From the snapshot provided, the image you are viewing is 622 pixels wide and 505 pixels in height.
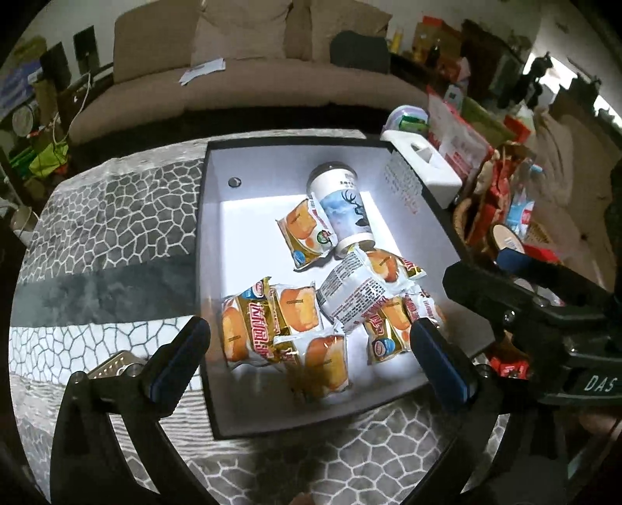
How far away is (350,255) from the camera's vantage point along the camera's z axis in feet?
0.837

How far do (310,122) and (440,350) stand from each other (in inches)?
42.81

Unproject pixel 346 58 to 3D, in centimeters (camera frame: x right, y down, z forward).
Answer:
(21.2, -110.7, 104.7)

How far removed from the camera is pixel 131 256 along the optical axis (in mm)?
294

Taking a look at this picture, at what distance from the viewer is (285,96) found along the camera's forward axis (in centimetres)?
83.6

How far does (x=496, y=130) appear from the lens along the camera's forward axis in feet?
1.118

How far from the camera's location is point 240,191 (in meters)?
0.365

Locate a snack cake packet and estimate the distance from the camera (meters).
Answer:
(307, 233), 0.304 meters

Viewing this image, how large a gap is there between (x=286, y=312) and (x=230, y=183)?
0.720ft

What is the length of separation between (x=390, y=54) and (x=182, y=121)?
136.9cm

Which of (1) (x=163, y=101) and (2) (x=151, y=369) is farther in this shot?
(1) (x=163, y=101)

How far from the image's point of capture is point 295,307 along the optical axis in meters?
0.253

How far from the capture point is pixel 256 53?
94.5 centimetres

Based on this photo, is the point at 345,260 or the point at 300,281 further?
the point at 300,281

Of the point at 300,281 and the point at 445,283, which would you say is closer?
the point at 445,283

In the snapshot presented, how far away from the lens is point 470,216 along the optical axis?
0.400 metres

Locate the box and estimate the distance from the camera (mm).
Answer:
[218, 389], 157 mm

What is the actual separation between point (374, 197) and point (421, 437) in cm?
39.9

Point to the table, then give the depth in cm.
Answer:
(113,233), 30.8 cm

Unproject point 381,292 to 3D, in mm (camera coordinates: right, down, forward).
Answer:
(72, 43, 231)
